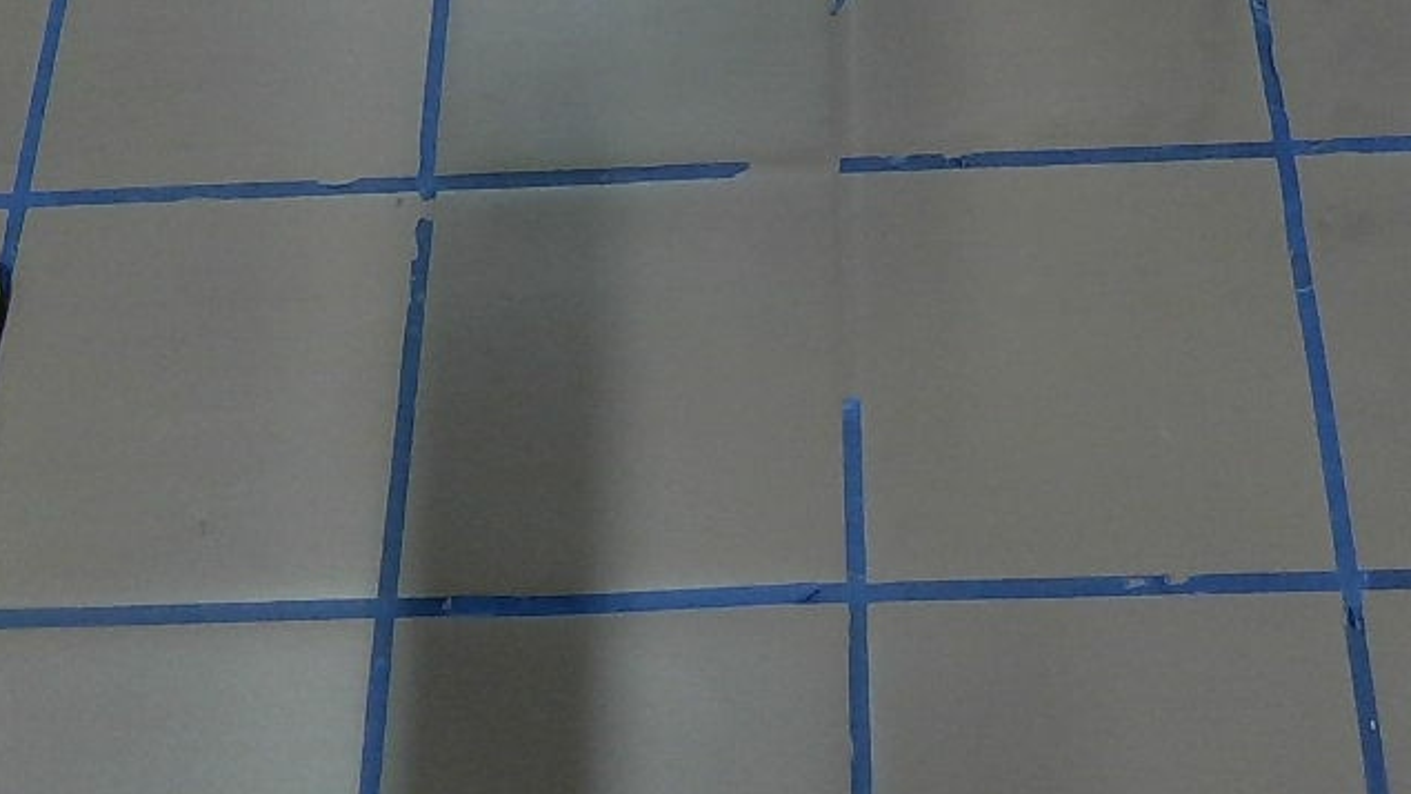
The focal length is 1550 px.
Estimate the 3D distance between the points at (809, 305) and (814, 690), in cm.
20.2
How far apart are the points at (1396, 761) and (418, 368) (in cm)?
53.6
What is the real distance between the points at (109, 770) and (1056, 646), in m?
0.473
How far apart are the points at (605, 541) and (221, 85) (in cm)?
37.2
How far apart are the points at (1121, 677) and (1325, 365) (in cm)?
19.8
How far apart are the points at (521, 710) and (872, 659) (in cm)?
17.6
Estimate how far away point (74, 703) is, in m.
0.782
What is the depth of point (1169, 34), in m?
0.906
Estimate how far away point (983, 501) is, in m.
0.800
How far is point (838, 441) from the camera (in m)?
0.816
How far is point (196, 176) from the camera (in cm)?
90.6
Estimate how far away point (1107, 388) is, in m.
0.824
